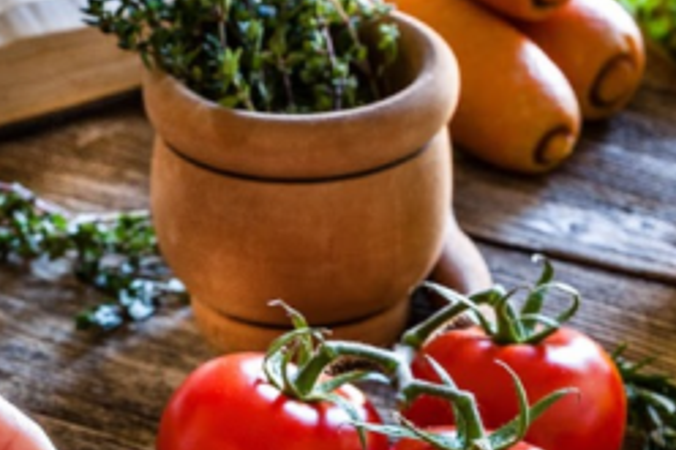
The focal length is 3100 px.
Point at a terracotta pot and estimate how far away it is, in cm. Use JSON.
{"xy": [306, 203], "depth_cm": 105.8}
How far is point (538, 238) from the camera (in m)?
1.206
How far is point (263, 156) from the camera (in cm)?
104.7
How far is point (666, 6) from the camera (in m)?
1.326
